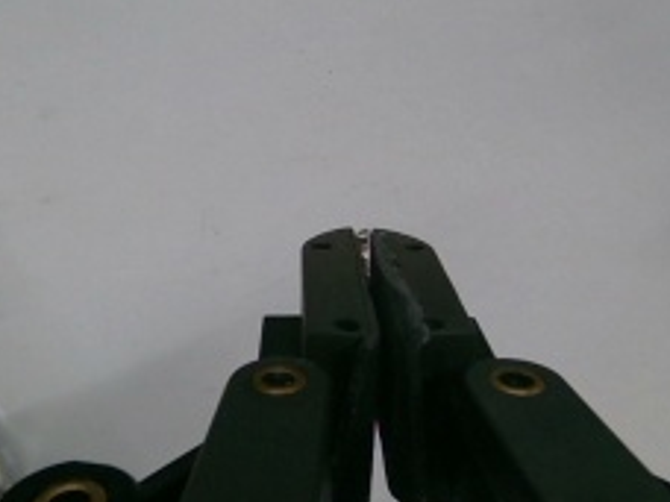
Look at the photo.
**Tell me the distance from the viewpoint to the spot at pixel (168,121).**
25.5 cm

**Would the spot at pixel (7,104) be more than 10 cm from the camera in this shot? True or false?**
true

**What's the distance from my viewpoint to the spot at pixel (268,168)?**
25.1 cm

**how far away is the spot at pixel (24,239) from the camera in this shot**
21.0 cm

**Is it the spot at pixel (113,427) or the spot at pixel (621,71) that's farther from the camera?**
the spot at pixel (621,71)

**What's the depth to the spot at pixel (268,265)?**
22.4 cm

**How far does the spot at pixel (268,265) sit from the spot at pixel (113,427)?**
7.6 cm

